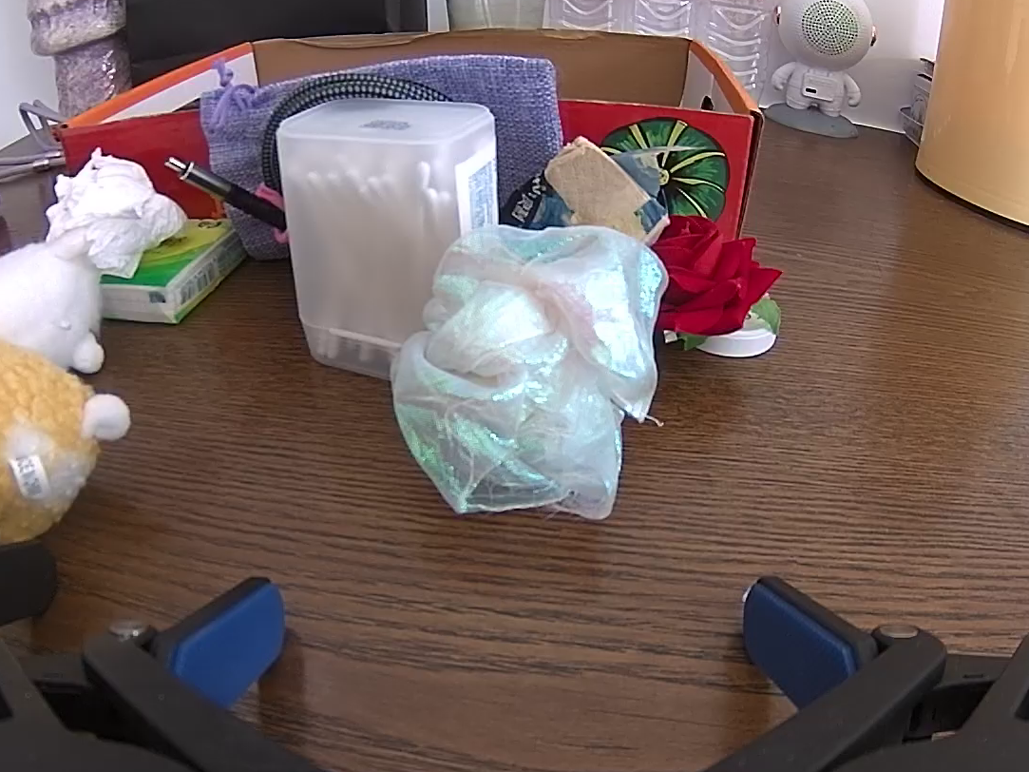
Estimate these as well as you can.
[request] will need to grip the iridescent crumpled bag at pixel [529, 373], how wide is it
A rough figure will do. Answer in a sentence.
[reply] To fit around the iridescent crumpled bag at pixel [529, 373], the fingers should spread 63 mm.
[request] Tell me how far it is between the small speaker at pixel [824, 49] and the crumpled tissue at pixel [116, 211]. A rough figure will do. Answer in a sentence.
[reply] The distance from the small speaker at pixel [824, 49] to the crumpled tissue at pixel [116, 211] is 520 mm.
[request] Camera-to-orange cardboard box at pixel [714, 135] range? A rough figure will do. Answer in a sentence.
[reply] The camera is separated from the orange cardboard box at pixel [714, 135] by 253 mm.
[request] Camera-wise, the small speaker at pixel [824, 49] or the crumpled tissue at pixel [116, 211], which is closer? Answer in a sentence.
[reply] Of the crumpled tissue at pixel [116, 211] and the small speaker at pixel [824, 49], the one nearer the lens is the crumpled tissue.
[request] Guess how far the snack packet at pixel [591, 192] is from the lens. A rough figure will do. Answer in a sentence.
[reply] The snack packet at pixel [591, 192] lies at roughly 215 mm from the camera.
[request] How far would I have to move to get from the yellow thermos at pixel [1028, 21] to the green packet at pixel [173, 278] in a straight line? A rough figure will do. Answer in a sentence.
[reply] Between the yellow thermos at pixel [1028, 21] and the green packet at pixel [173, 278], the distance is 506 mm.
[request] I need to know which of the iridescent crumpled bag at pixel [529, 373] and the yellow thermos at pixel [1028, 21] is farther from the camera. Answer in a sentence.
[reply] Comparing the yellow thermos at pixel [1028, 21] and the iridescent crumpled bag at pixel [529, 373], the more distant object is the yellow thermos.
